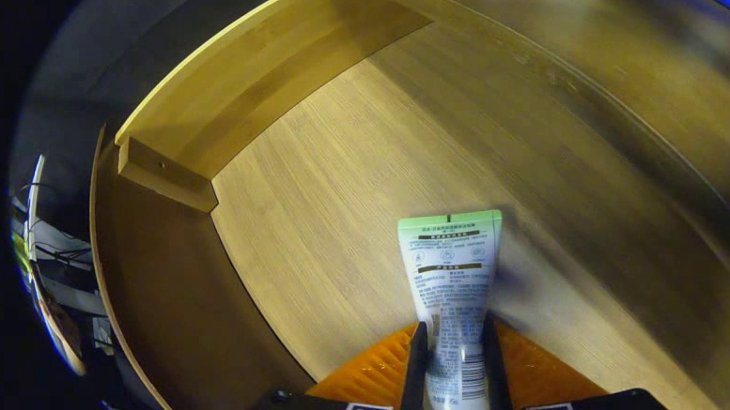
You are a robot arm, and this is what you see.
Work out how far the open drawer seen at column 324, row 165 is from the point at column 579, row 298.
Answer: 0.17 metres
For this image, determine the depth of the open drawer seen at column 324, row 165.
Answer: 0.19 metres
How far is the point at column 590, row 302 from me, looking through this camera?
Answer: 0.12 metres
how far away is the point at column 335, row 162 from the camera in this shot
Answer: 0.19 metres
More than 0.4 metres between the camera and the point at column 243, row 261?
Answer: nope
Is it the point at column 351, row 14 or the point at column 555, row 239 that's closer to the camera?
Answer: the point at column 555, row 239
Can you tell how far the point at column 579, row 298 is from the camera?
Answer: 0.12 metres
Between the point at column 590, row 302 and the point at column 351, row 14, how far is it?
Answer: 0.26 metres
